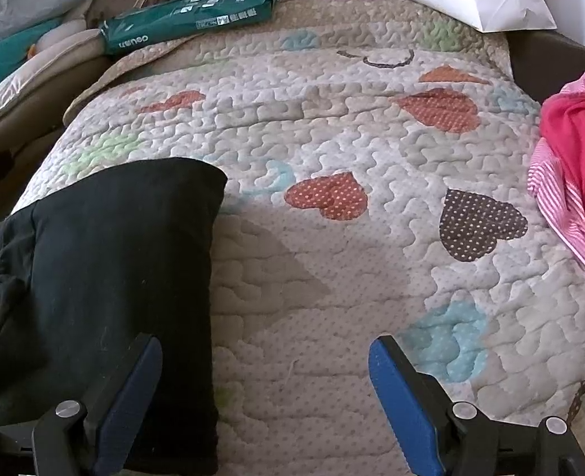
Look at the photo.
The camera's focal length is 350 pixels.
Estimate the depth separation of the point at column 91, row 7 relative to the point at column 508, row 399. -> About 490 millimetres.
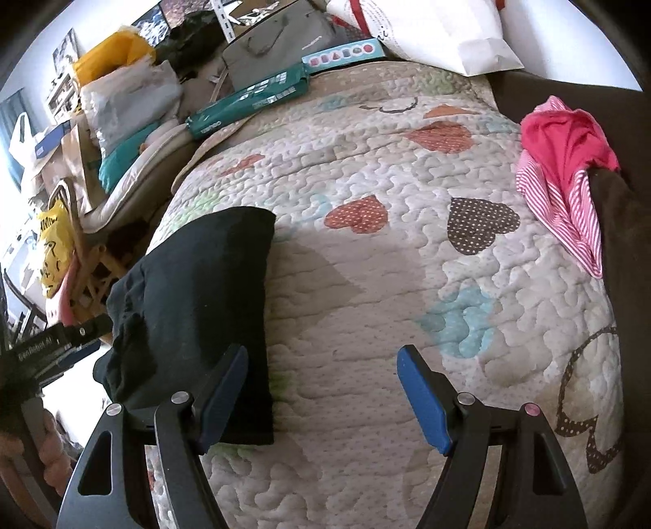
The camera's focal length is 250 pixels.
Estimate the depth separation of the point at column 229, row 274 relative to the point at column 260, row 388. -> About 24 millimetres.
